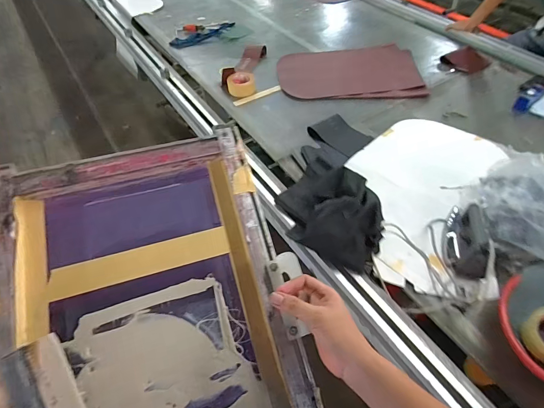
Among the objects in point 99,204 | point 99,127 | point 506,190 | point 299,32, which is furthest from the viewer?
point 99,127

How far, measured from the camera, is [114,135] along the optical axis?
8.121 ft

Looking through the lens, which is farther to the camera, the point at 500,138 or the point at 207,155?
the point at 500,138

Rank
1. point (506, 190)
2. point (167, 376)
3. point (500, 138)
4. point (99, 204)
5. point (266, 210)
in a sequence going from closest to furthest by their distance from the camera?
point (167, 376), point (99, 204), point (506, 190), point (266, 210), point (500, 138)

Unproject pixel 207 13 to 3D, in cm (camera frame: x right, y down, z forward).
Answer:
(-33.8, -101.5, 186.1)

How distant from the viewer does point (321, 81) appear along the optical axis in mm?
1378

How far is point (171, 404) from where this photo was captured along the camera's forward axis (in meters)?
0.47

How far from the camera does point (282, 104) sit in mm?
1327

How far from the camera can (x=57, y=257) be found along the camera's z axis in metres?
0.55

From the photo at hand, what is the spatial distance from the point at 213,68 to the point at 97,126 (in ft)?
4.42

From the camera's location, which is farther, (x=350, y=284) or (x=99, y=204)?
(x=350, y=284)

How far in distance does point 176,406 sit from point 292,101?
3.667 ft

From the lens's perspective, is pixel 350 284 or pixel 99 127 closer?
pixel 350 284

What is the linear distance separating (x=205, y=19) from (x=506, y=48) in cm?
144.6

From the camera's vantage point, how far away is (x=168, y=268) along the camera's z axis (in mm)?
558

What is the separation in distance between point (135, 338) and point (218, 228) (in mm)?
197

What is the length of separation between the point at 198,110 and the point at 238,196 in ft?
2.69

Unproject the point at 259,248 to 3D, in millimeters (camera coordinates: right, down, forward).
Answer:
(-18, 70, 540)

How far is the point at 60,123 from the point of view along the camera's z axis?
96.52 inches

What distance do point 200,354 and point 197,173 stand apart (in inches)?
11.57

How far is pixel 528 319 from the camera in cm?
63.0

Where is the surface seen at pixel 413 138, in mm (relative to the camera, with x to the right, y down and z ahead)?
(494, -229, 1138)

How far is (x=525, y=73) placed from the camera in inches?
50.54
